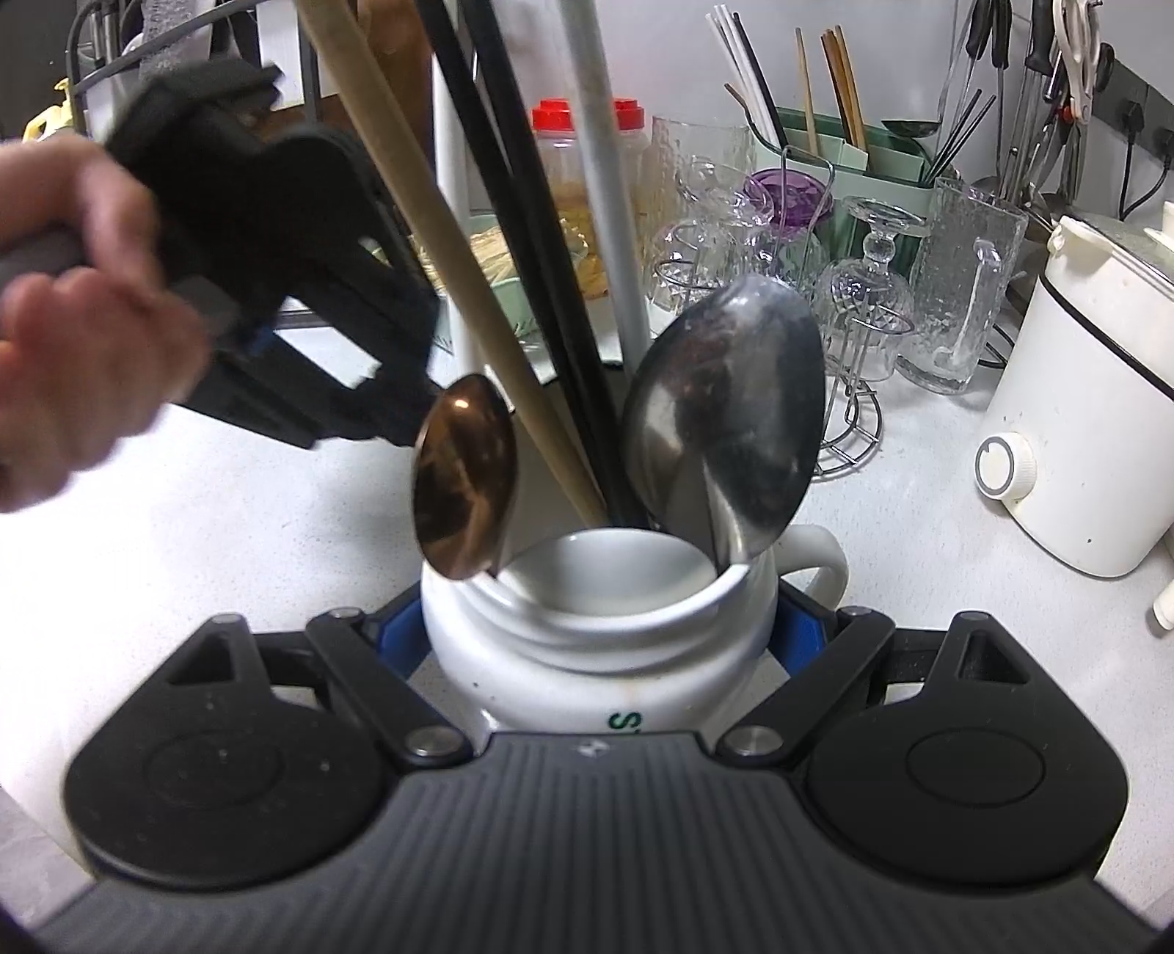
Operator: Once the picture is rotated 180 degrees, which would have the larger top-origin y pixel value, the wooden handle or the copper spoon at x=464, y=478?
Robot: the wooden handle
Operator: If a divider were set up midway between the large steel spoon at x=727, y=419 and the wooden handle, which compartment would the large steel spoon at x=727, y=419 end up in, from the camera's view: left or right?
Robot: right
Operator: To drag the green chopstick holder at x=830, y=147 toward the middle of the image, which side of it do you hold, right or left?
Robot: left
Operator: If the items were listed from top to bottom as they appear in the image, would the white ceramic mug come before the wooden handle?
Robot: no
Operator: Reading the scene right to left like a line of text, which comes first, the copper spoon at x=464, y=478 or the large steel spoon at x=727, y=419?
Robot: the large steel spoon
